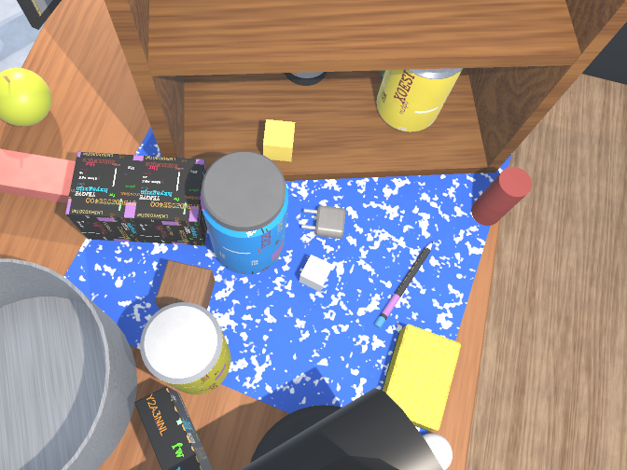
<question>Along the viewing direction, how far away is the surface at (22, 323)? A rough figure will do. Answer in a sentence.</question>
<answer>The distance between the lens and the surface at (22, 323) is 0.55 m.</answer>
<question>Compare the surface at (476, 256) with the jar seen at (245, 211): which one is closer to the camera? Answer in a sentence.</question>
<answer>Out of the surface at (476, 256) and the jar seen at (245, 211), closest to the camera is the jar seen at (245, 211).</answer>
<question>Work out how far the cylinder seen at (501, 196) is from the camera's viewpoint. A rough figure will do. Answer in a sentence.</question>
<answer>The cylinder seen at (501, 196) lies at roughly 0.57 m from the camera.</answer>
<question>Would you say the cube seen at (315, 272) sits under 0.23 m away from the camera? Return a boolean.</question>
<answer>false</answer>
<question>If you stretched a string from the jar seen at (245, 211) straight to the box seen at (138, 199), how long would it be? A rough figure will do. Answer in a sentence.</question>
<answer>The vector from the jar seen at (245, 211) to the box seen at (138, 199) has a length of 0.13 m.</answer>
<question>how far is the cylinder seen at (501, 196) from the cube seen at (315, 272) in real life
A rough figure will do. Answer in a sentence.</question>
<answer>Taking depth into account, the cube seen at (315, 272) and the cylinder seen at (501, 196) are 0.20 m apart.</answer>
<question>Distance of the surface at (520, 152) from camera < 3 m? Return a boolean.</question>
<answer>true</answer>
